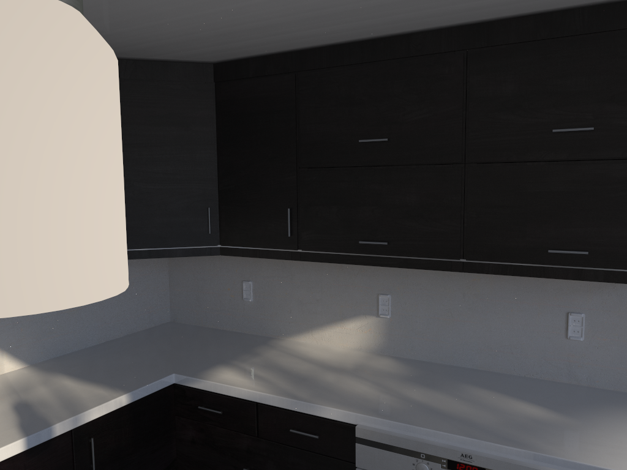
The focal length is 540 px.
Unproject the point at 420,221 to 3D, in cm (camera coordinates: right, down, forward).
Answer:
(42, -9, 212)

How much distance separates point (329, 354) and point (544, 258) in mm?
1137

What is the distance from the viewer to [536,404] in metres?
2.01

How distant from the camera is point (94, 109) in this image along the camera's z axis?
0.74ft

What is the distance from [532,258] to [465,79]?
27.2 inches

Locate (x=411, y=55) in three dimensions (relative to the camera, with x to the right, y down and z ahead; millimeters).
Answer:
(374, -716, 2067)

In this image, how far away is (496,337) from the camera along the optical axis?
7.70ft

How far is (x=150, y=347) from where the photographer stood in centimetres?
277

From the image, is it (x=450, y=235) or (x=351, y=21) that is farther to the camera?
(x=450, y=235)

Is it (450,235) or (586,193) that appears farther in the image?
(450,235)

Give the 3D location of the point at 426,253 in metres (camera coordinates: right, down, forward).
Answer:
(0.44, 0.04, 2.12)

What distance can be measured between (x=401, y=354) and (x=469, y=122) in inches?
45.1

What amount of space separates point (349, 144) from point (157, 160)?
91 cm

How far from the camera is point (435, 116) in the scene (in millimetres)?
2045

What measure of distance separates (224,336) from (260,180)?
97 centimetres

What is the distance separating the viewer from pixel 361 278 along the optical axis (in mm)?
2636

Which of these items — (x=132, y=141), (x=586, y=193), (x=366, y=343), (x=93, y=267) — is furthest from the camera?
(x=366, y=343)

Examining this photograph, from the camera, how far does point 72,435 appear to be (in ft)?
6.45

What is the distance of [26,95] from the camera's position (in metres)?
0.20

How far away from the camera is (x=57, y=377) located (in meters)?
2.36

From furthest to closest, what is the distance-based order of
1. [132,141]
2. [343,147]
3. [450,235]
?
[132,141], [343,147], [450,235]

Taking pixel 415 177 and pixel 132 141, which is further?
pixel 132 141

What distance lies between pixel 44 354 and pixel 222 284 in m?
0.96
